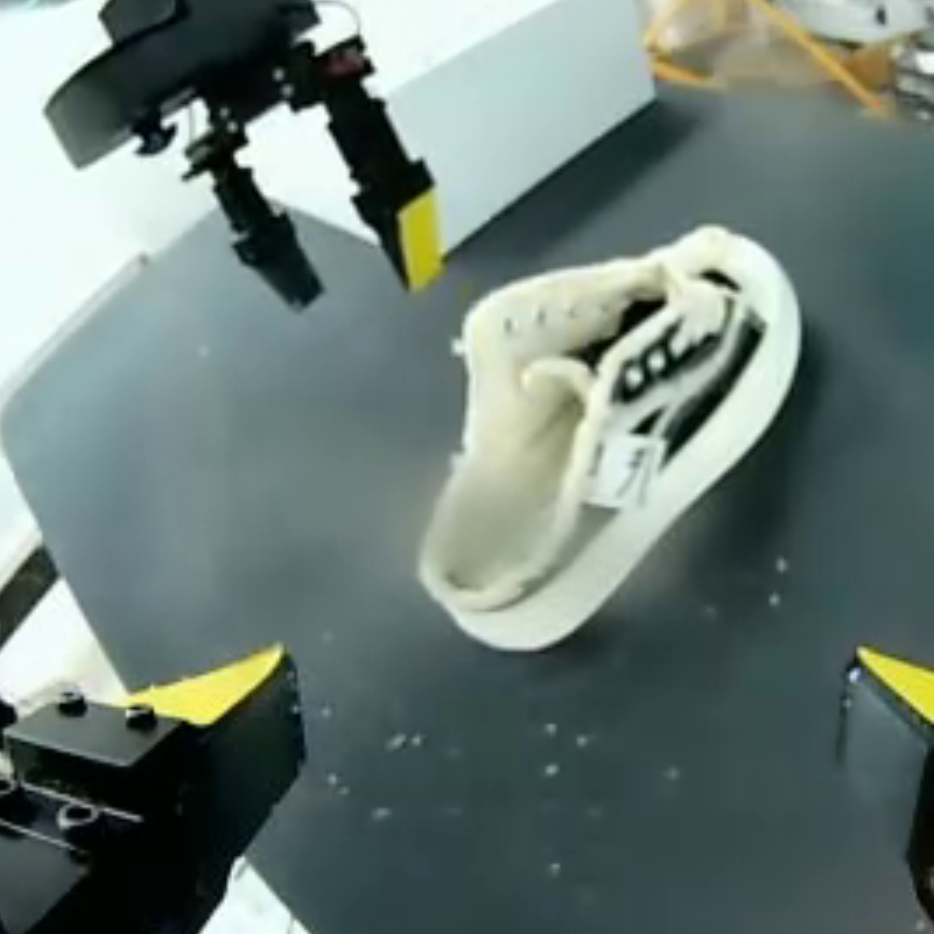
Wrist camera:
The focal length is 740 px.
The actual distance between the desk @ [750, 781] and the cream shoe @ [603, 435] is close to 6 inches.
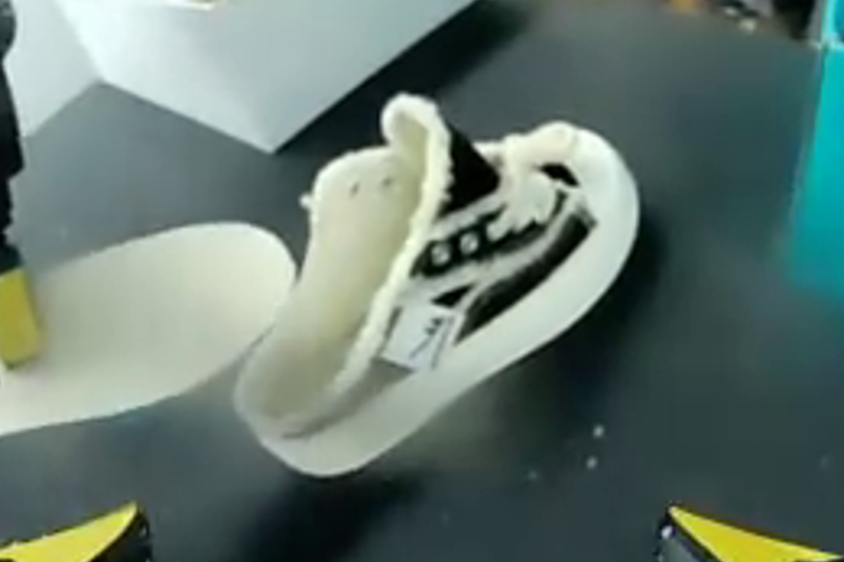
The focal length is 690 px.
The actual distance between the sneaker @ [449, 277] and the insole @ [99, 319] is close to 6 inches.
